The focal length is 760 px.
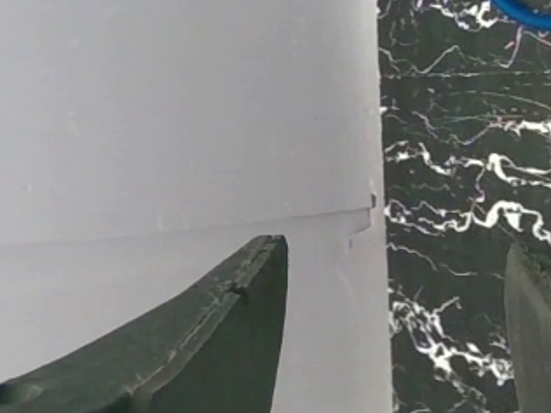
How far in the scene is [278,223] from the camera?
0.765m

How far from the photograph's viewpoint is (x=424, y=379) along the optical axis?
752 millimetres

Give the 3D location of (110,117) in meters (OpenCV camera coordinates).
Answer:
(-0.140, -0.078, 0.686)

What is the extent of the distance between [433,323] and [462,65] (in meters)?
0.252

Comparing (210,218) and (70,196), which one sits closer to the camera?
(70,196)

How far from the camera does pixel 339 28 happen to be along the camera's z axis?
30.19 inches

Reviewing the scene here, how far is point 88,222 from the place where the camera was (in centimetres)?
68.8

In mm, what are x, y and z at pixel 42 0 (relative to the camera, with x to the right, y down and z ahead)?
(-189, -170, 651)

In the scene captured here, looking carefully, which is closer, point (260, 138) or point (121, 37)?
point (121, 37)

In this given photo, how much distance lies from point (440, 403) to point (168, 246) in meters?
0.300

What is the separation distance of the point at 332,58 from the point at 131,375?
2.320ft

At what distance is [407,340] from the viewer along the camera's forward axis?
77.2 cm

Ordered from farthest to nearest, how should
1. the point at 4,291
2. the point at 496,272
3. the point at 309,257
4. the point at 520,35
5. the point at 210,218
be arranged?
1. the point at 309,257
2. the point at 210,218
3. the point at 4,291
4. the point at 496,272
5. the point at 520,35

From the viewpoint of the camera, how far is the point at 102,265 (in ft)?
2.293

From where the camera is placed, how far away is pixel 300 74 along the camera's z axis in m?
0.755

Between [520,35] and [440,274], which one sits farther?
[440,274]

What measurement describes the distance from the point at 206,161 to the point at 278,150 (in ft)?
0.242

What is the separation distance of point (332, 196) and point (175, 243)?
0.553 feet

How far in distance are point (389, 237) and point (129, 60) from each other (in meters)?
0.307

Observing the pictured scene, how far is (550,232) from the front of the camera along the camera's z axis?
1.853ft

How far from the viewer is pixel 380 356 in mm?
823

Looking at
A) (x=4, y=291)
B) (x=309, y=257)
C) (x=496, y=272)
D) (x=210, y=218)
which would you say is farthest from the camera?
(x=309, y=257)

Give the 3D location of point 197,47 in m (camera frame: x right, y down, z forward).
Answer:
(-0.069, -0.147, 0.709)
